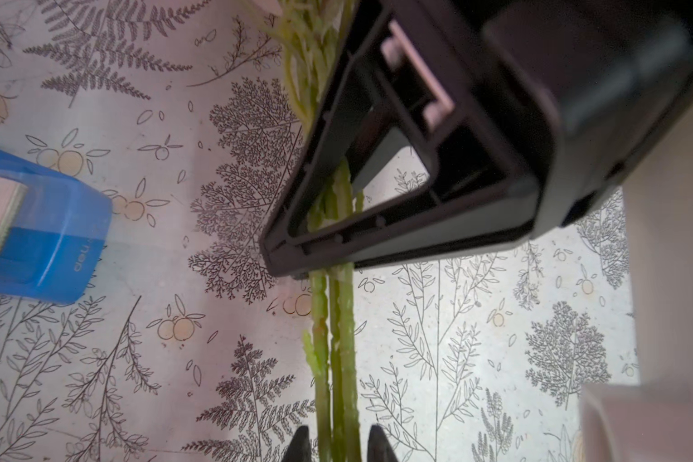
Q1. Hand frame: the blue tape dispenser's up/down offset from the tool axis? A rough figure will do.
A1. up by 50 mm

Q2. Looking at this photo, what's the depth of the blue tape dispenser? A rough figure will do.
A2. 111 mm

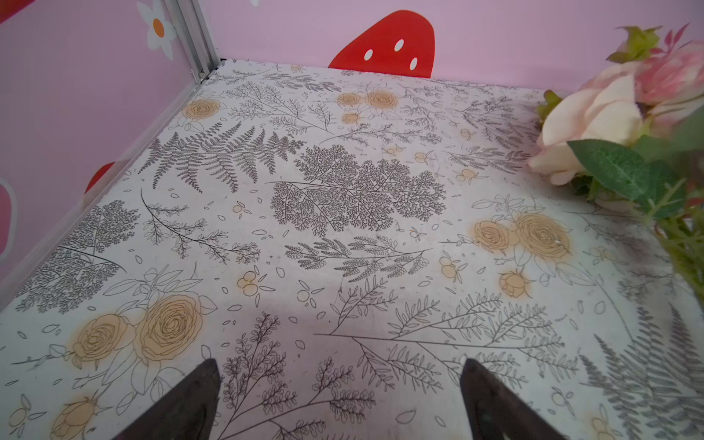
Q3. Hand frame: the bouquet's up/down offset from the tool axis? A rough figure will do.
A3. up by 65 mm

Q4. Looking at this photo, what's the depth of the bouquet? A rough figure will do.
A4. 166 mm

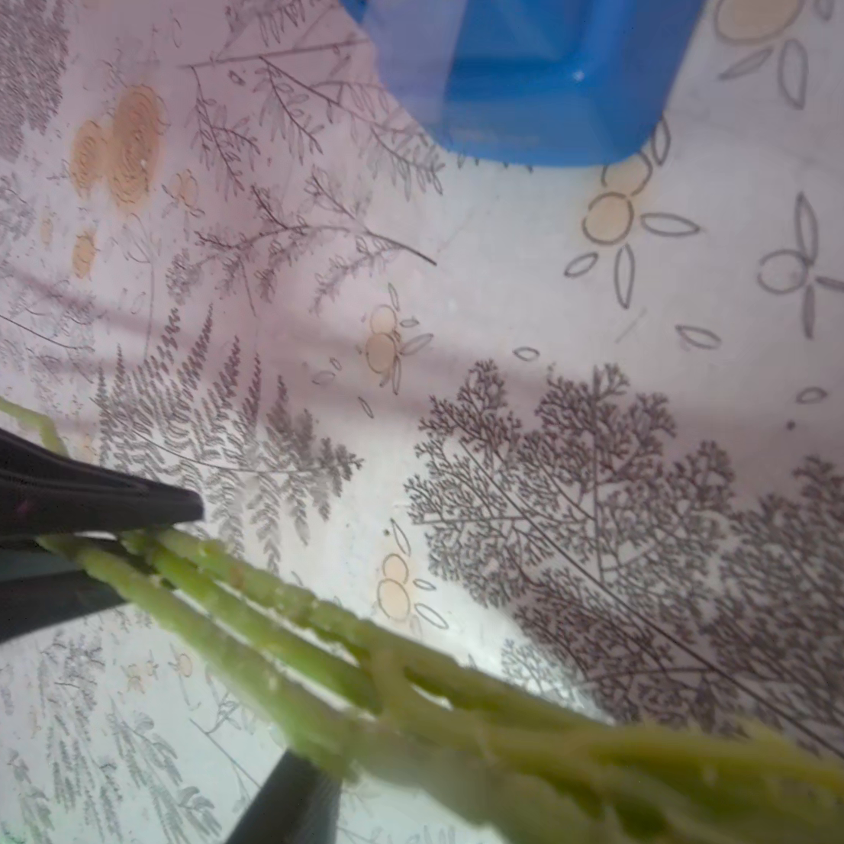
Q5. Hand frame: the blue tape dispenser's up/down offset from the tool axis? A rough figure will do.
A5. up by 100 mm

Q6. Looking at this photo, what's the depth of the blue tape dispenser? A rough figure will do.
A6. 83 mm

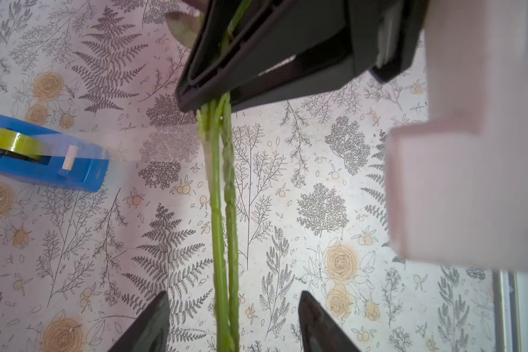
Q7. Hand frame: the blue tape dispenser's up/down offset from the tool axis? A rough figure will do.
A7. up by 34 mm

Q8. Looking at this photo, what's the depth of the blue tape dispenser? A rough figure will do.
A8. 185 mm

